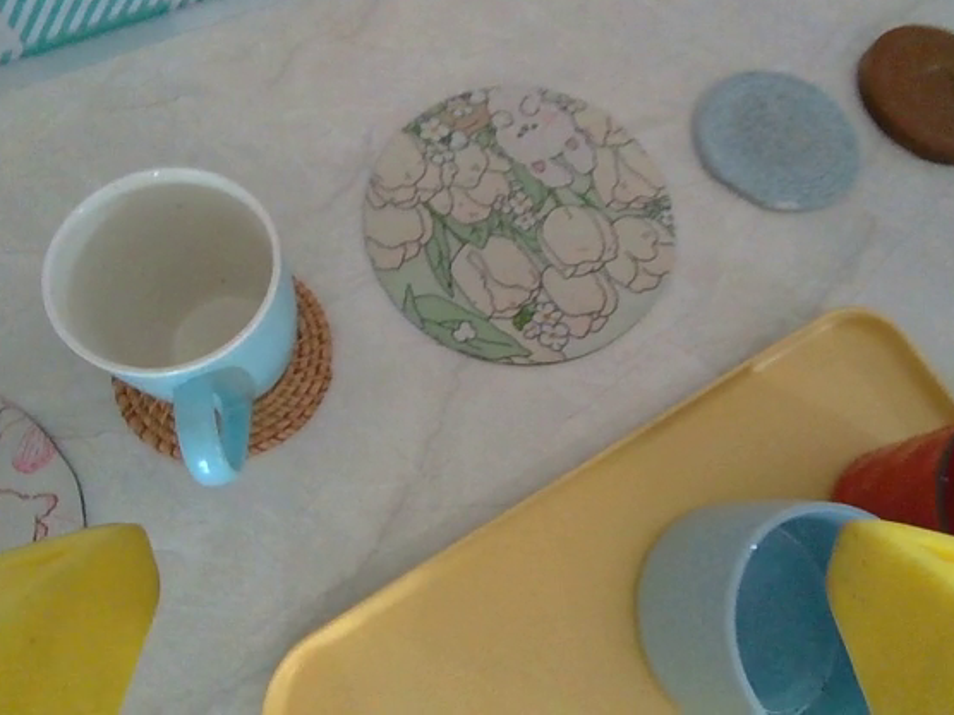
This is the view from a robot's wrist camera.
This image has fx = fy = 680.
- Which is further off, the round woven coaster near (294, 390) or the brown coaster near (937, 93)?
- the brown coaster
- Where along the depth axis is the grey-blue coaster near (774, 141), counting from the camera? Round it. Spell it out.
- forty-three centimetres
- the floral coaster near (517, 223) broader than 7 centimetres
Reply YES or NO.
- YES
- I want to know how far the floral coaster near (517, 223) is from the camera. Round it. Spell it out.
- thirty-nine centimetres
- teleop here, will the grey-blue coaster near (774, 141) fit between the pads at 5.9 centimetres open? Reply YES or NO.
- NO
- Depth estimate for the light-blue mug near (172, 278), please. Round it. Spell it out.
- thirty-two centimetres
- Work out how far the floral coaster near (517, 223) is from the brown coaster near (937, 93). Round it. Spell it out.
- thirty-one centimetres
